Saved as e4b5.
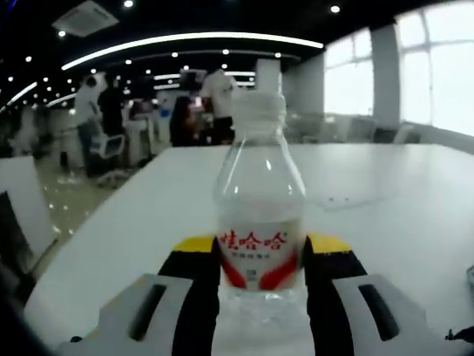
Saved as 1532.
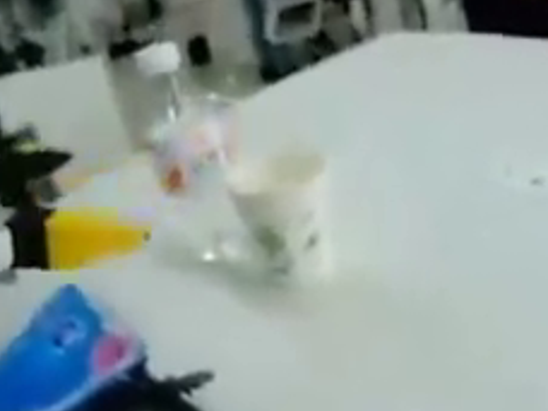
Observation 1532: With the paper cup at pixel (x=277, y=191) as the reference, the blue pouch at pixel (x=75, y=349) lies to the left in the picture.
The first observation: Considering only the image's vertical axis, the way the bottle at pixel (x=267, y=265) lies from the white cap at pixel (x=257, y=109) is down.
